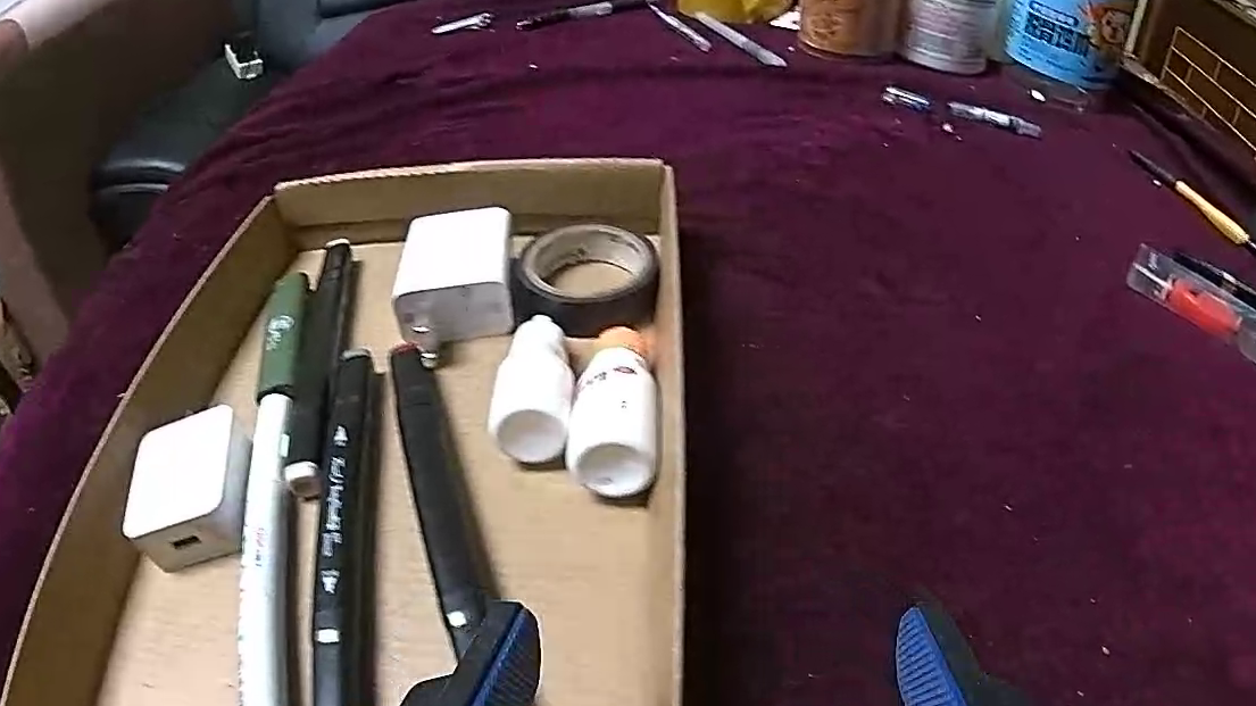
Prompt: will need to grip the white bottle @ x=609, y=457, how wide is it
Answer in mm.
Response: 27 millimetres

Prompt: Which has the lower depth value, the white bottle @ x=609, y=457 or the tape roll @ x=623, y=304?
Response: the white bottle

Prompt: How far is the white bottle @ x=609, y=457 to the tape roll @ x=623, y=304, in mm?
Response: 81 millimetres

